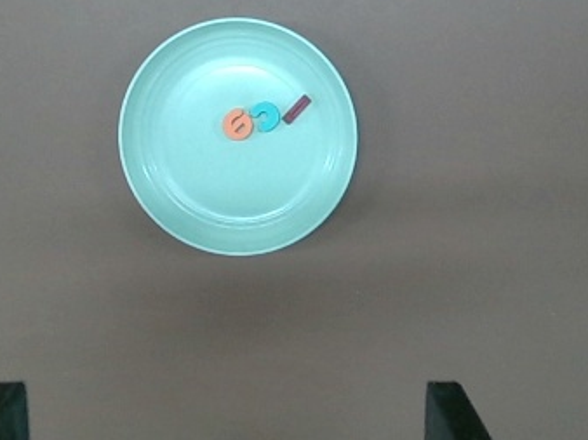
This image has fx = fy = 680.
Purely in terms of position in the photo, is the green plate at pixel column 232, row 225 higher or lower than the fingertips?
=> higher
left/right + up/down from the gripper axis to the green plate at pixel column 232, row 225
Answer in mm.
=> left: 24, then down: 46
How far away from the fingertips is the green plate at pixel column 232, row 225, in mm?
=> 416
